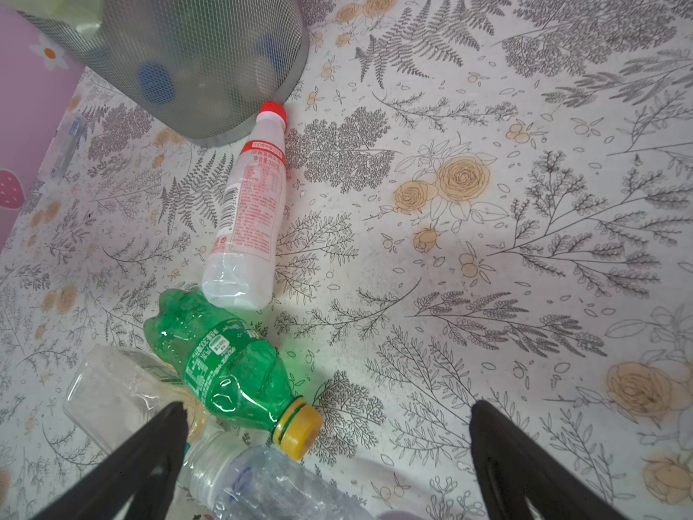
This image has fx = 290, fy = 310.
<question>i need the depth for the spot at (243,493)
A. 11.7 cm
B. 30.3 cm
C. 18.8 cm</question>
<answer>C.</answer>
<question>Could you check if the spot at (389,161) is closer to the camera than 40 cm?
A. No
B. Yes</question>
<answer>B.</answer>
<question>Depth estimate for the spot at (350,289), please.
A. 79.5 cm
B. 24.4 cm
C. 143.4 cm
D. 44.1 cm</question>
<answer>B.</answer>
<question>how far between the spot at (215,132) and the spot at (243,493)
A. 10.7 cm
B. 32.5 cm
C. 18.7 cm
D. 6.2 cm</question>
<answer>B.</answer>
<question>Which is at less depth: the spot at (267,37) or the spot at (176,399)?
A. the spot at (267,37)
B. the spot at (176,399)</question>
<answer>B.</answer>
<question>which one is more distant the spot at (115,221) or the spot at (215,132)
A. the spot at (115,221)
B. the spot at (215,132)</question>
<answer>A.</answer>
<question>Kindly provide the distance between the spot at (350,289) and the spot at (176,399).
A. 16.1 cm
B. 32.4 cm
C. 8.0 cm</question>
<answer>A.</answer>
